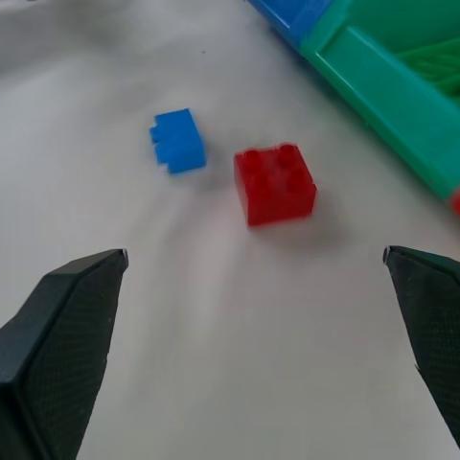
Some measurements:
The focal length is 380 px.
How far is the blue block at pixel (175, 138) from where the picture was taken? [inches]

7.7 in or so.

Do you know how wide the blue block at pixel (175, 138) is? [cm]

Maybe 2.4 cm.

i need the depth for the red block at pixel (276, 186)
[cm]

Depth: 16.6 cm.

